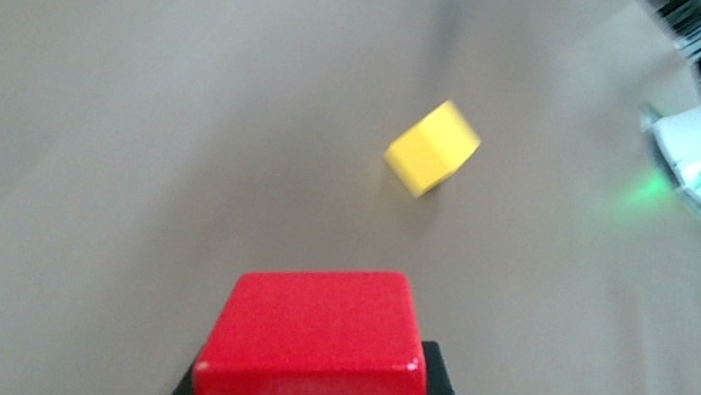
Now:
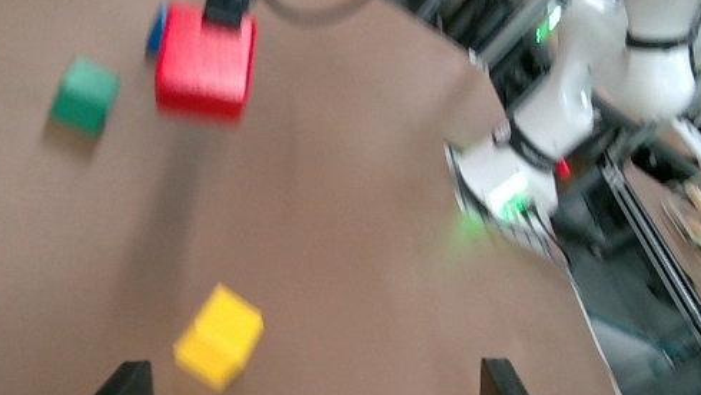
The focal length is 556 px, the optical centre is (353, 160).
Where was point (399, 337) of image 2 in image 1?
[578, 239]
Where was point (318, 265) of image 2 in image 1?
[515, 144]
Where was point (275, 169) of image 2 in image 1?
[488, 49]
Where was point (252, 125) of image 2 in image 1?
[474, 5]
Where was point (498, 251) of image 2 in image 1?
[682, 219]
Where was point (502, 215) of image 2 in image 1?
[693, 185]
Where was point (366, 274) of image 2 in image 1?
[556, 173]
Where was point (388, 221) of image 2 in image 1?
[582, 140]
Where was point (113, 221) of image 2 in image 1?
[351, 23]
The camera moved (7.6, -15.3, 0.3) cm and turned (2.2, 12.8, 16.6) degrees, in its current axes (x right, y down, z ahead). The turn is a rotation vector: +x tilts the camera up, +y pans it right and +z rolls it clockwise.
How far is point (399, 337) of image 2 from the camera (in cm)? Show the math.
In image 1: (578, 239)
Lens distortion: small
Corrected for the turn = (578, 239) rotated by (-2.2, -12.8, -16.6) degrees = (461, 208)
Parallax in y = 208 - 337 = -129 px
Pixels from centre = 208 - 160 = 48 px
Depth = (focal length × move down - pixels from centre × move ahead) / parallax = (556 × (-15.3) - 48 × 0.3) / (-129) = (-8506.8 - 14.4) / (-129) = -8521.2 / (-129) = 66.1 cm
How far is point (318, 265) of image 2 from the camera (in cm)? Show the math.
In image 1: (515, 144)
Lens distortion: small
Corrected for the turn = (515, 144) rotated by (-2.2, -12.8, -16.6) degrees = (380, 139)
Parallax in y = 139 - 265 = -126 px
Pixels from centre = 139 - 160 = -21 px
Depth = (focal length × move down - pixels from centre × move ahead) / parallax = (556 × (-15.3) - (-21) × 0.3) / (-126) = (-8506.8 - (-6.3)) / (-126) = -8500.5 / (-126) = 67.5 cm
